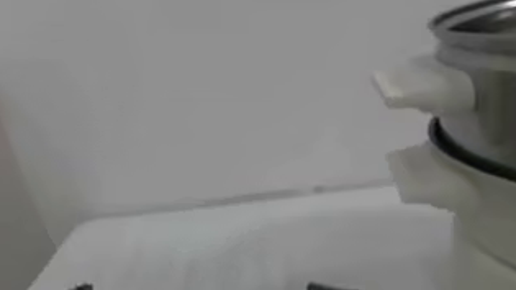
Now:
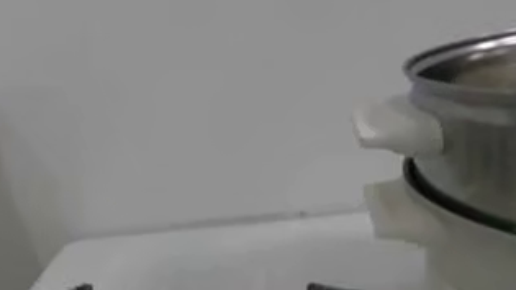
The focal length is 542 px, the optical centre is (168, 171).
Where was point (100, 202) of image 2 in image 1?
[111, 181]
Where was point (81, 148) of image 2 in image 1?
[90, 126]
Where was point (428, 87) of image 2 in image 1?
[457, 40]
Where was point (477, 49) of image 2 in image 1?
[506, 8]
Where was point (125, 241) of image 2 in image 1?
[137, 220]
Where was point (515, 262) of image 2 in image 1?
out of view
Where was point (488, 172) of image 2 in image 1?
out of view
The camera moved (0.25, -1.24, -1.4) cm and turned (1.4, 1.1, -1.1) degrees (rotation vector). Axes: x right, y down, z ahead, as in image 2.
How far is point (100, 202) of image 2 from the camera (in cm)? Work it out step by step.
Match in image 1: (111, 181)
Lens distortion: small
Corrected for the turn = (111, 181) rotated by (-1.4, -1.1, 1.1) degrees = (100, 193)
Disparity in y = 193 - 202 = -9 px, too small to triangulate
Depth ≈ 75.2 cm
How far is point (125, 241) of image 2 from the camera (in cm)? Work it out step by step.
Match in image 1: (137, 220)
Lens distortion: small
Corrected for the turn = (137, 220) rotated by (-1.4, -1.1, 1.1) degrees = (125, 233)
Disparity in y = 233 - 241 = -8 px, too small to triangulate
Depth ≈ 72.9 cm
